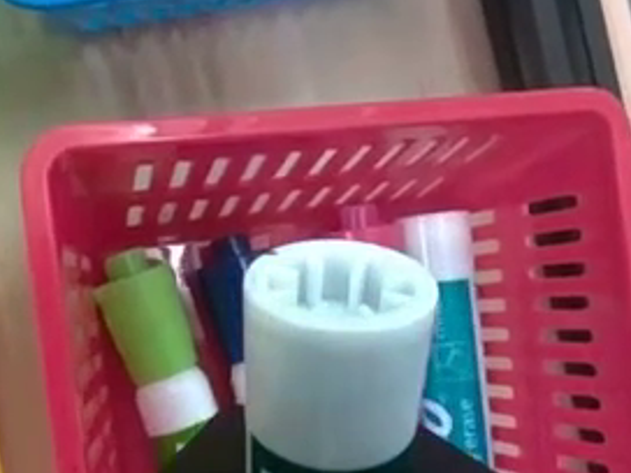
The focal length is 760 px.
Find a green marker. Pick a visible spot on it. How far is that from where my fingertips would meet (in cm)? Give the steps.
Where the fingertips would meet: pixel (307, 429), depth ≈ 10.9 cm
Green marker: pixel (147, 321), depth ≈ 16.2 cm
Ahead = object depth - fingertip depth = 16.2 - 10.9 = 5.3 cm
Right of the fingertips ≈ -2.9 cm
Down from the fingertips ≈ -1.4 cm
Straight-line distance = √(ahead² + right² + down²) = √(5.3² + (-2.9)² + (-1.4)²) = 6.2 cm
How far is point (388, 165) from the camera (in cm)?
15.3
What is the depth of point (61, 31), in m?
0.175
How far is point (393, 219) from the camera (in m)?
0.177
